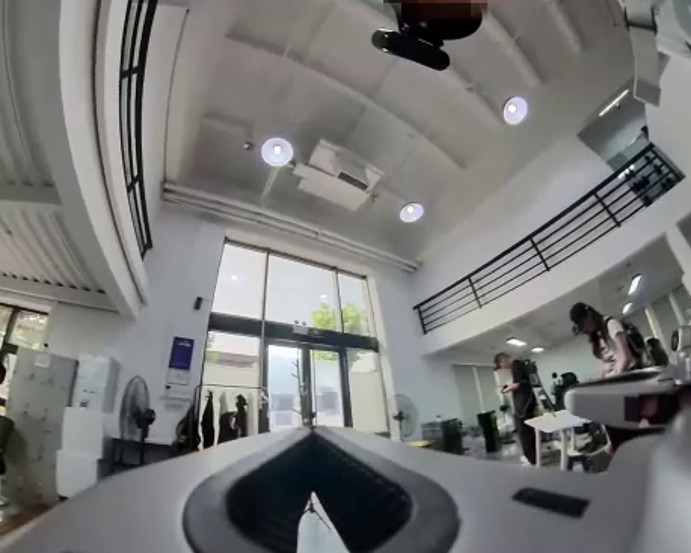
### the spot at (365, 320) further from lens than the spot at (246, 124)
yes

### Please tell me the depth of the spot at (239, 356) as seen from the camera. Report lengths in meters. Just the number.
3.03

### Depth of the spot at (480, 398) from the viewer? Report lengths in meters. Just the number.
5.42

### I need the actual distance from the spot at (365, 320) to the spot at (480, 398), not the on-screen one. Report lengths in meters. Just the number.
4.10

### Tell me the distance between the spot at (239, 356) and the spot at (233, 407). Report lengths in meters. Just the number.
0.83

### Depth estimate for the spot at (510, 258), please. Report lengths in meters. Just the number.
4.01

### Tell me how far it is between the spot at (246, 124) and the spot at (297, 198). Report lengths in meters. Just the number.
1.86

